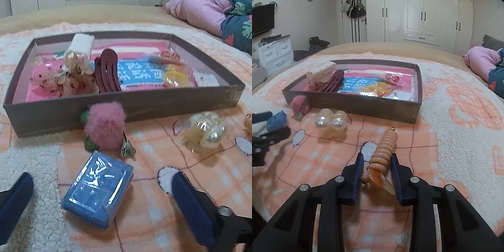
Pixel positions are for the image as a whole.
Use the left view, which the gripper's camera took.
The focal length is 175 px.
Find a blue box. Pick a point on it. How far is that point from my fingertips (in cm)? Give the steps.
Where the fingertips would meet: at (101, 172), depth ≈ 13.1 cm
Blue box: at (99, 190), depth ≈ 9.6 cm
Ahead = object depth - fingertip depth = 9.6 - 13.1 = -3.5 cm
Right of the fingertips ≈ -0.1 cm
Down from the fingertips ≈ 0.1 cm
Straight-line distance = √(ahead² + right² + down²) = √((-3.5)² + (-0.1)² + 0.1²) = 3.5 cm
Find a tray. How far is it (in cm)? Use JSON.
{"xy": [158, 105], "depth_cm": 16.9}
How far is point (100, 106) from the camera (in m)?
0.140
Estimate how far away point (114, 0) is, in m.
2.152
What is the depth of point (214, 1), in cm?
59.6
